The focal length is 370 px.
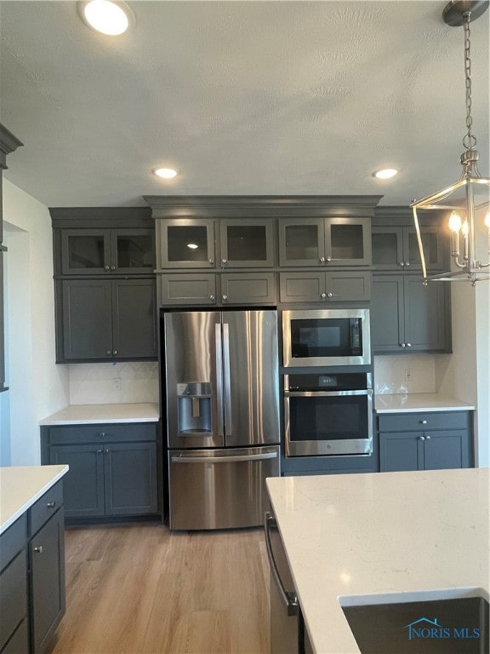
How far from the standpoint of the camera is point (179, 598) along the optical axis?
213 centimetres

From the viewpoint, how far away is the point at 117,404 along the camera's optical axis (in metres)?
3.35

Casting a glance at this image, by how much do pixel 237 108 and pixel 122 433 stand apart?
2.38 m

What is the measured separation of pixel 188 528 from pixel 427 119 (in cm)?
304

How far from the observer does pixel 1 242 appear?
186 centimetres

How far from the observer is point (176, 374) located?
278 centimetres

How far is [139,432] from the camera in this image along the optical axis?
2.89 m

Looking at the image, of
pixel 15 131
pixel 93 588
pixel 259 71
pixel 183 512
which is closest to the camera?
pixel 259 71

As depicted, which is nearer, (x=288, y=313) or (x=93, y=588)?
(x=93, y=588)

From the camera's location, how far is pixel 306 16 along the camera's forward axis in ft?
3.87

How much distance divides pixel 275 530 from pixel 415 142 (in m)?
2.06

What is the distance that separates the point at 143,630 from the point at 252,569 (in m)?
0.74

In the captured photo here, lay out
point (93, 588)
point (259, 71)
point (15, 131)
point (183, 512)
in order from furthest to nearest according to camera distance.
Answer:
1. point (183, 512)
2. point (93, 588)
3. point (15, 131)
4. point (259, 71)

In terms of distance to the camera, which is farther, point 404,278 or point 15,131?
point 404,278

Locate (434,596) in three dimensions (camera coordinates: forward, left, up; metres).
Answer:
(0.87, -0.45, -0.64)

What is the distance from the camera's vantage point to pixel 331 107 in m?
1.67

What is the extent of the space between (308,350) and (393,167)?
141cm

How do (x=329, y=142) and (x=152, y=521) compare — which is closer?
(x=329, y=142)

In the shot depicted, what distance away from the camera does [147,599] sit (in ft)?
6.95

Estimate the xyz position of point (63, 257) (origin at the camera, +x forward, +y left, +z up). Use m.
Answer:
(3.07, 1.52, 0.58)

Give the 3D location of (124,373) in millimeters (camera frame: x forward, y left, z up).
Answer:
(3389, 1113, -429)

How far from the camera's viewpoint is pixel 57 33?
1233mm

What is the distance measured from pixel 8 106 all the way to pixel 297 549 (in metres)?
2.08
